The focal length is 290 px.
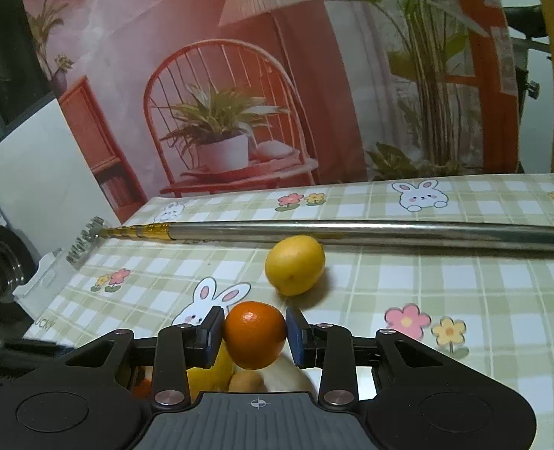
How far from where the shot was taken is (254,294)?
0.983 ft

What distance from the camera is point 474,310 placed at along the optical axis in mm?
199

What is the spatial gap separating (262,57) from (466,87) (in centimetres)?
42.8

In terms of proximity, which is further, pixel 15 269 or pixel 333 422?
pixel 15 269

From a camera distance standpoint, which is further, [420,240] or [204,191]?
[204,191]

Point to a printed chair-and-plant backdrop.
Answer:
(230, 92)

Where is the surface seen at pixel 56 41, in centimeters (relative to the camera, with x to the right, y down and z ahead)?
(-65.3, -59.0, 54.6)

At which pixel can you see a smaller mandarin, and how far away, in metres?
(255, 340), 0.123 metres

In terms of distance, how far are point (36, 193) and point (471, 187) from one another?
1650mm

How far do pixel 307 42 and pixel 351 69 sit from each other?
0.102 m

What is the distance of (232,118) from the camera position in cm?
63.4

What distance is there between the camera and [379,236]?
0.290 meters

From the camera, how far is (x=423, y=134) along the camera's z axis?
0.536m

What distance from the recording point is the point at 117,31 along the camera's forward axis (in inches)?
20.77

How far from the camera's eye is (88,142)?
75.0cm

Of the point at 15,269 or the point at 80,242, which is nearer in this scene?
the point at 80,242

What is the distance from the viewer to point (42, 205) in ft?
3.609

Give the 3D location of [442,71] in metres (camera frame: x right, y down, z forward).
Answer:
(0.332, -0.309, 0.442)

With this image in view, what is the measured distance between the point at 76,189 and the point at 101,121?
0.649 meters
